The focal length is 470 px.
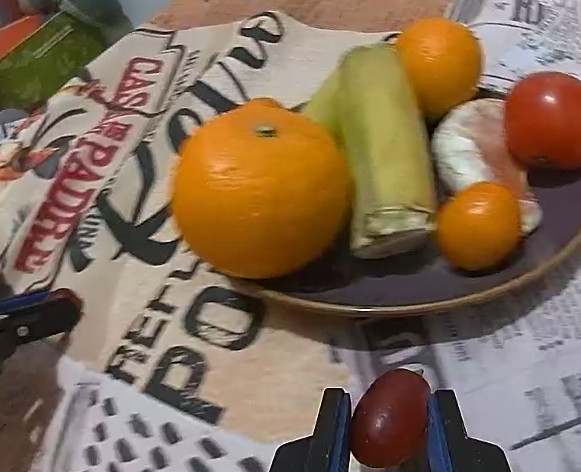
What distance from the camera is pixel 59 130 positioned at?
1.241 feet

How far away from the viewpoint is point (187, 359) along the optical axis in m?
0.195

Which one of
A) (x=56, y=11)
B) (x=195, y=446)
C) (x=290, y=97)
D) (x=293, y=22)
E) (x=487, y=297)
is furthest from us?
(x=56, y=11)

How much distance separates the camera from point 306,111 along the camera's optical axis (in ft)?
0.782

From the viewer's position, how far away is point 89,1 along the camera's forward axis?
130.6 cm

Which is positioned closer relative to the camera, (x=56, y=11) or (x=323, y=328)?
(x=323, y=328)

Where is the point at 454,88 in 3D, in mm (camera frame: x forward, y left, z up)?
(229, -82, 80)

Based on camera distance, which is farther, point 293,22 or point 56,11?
point 56,11

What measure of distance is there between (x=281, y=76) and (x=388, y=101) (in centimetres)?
18.7

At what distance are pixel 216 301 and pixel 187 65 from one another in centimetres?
28.8

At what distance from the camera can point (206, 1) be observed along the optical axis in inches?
18.53

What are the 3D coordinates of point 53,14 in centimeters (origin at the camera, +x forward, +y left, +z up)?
(130.5, 81.4, 73.9)

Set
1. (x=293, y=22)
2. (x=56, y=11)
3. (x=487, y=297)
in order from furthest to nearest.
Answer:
(x=56, y=11), (x=293, y=22), (x=487, y=297)

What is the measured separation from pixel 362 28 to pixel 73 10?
4.446ft

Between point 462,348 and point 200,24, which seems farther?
point 200,24

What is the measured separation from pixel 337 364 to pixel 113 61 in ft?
1.295

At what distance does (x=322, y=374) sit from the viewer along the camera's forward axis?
0.169 meters

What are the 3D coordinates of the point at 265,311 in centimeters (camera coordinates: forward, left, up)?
(19.9, 1.1, -3.2)

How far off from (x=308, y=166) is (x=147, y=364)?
114 millimetres

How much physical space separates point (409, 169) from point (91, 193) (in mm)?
252

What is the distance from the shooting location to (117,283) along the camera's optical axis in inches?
9.78

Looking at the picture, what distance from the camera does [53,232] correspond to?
313 mm

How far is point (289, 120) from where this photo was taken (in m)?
0.167
